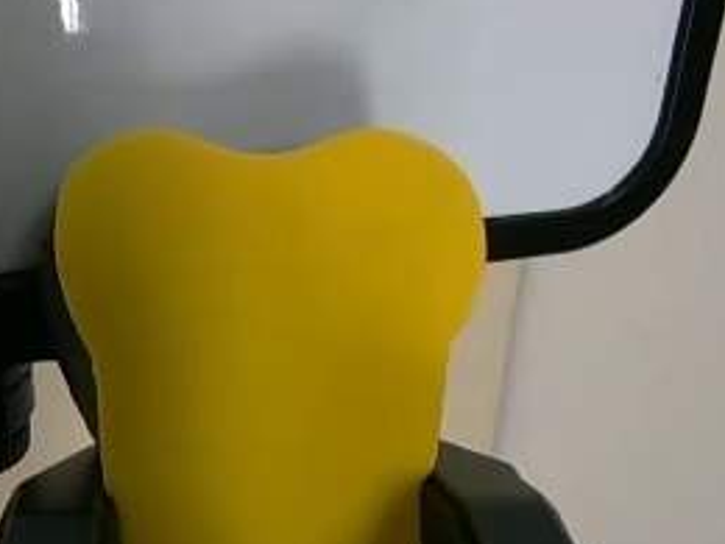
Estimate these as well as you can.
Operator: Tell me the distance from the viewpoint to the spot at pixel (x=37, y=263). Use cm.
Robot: 9.6 centimetres
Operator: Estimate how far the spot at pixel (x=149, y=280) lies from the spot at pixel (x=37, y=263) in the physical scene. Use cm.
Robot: 1.9 centimetres
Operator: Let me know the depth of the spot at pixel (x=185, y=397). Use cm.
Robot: 8.2 centimetres
